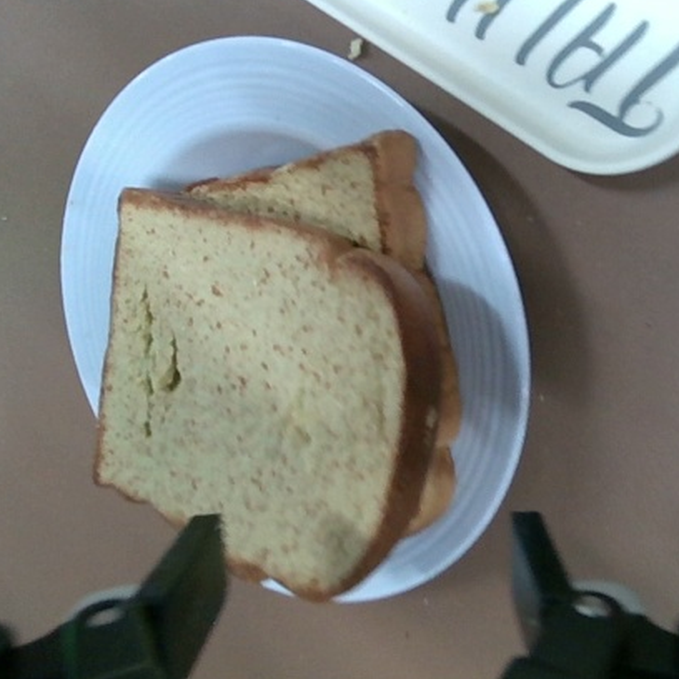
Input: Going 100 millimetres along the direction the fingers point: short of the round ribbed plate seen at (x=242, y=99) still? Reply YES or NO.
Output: NO
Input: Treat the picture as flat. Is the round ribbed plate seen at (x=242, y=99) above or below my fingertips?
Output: Above
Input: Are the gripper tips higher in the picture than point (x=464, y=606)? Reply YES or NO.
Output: YES
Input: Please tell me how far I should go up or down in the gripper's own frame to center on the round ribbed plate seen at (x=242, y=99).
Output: Up 123 millimetres
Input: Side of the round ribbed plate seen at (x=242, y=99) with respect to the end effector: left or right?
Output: Left
